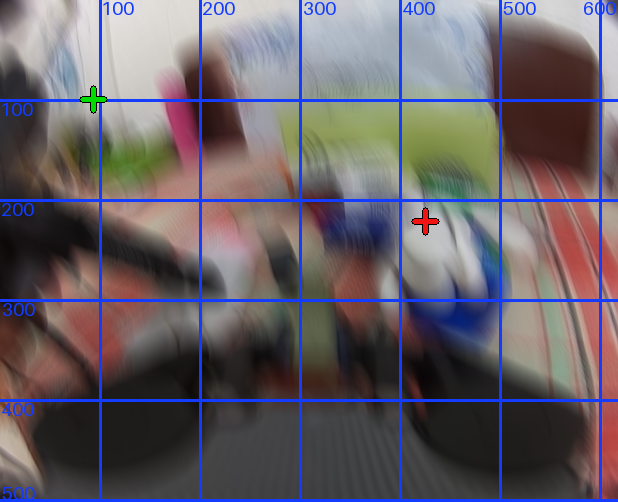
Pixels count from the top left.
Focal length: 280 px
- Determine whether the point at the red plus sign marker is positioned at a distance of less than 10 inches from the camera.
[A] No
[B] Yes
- [B] Yes
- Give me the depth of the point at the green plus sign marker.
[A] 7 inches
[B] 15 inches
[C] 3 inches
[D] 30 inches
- [D] 30 inches
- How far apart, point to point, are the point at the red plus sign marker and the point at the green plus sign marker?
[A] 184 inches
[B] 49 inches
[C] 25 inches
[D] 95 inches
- [B] 49 inches
